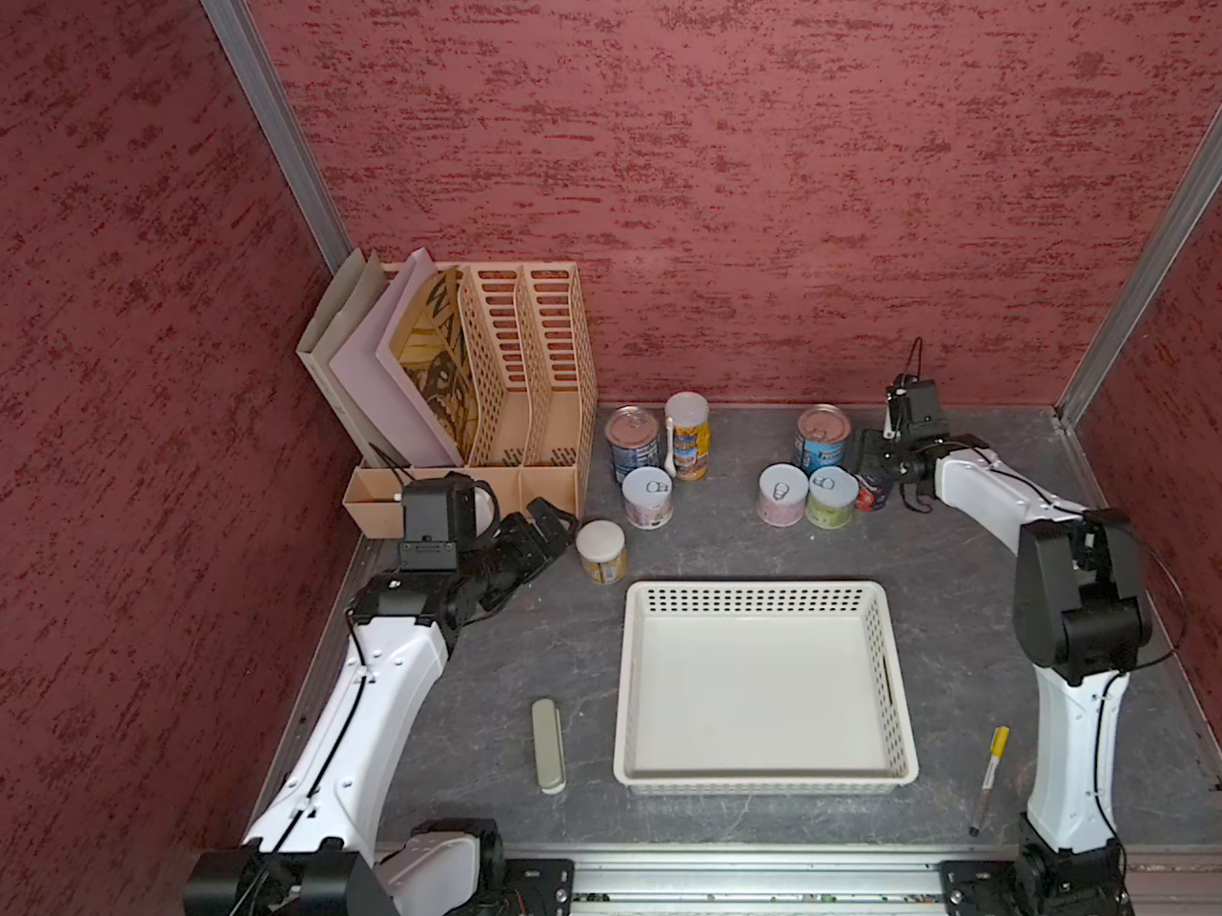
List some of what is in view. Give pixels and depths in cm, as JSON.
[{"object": "tall yellow blue can", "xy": [687, 419], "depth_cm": 103.1}, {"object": "olive pencil case", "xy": [547, 729], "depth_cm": 84.0}, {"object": "small pink white can", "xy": [647, 491], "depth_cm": 104.2}, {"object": "small green can", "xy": [832, 490], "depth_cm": 104.5}, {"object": "yellow can white lid", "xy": [600, 544], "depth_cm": 96.4}, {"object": "yellow patterned book", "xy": [440, 386], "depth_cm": 101.2}]
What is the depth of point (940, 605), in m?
0.992
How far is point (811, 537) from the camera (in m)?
1.060
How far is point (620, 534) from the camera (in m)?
0.968
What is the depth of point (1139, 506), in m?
1.082
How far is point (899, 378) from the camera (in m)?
0.965
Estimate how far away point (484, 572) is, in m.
0.672
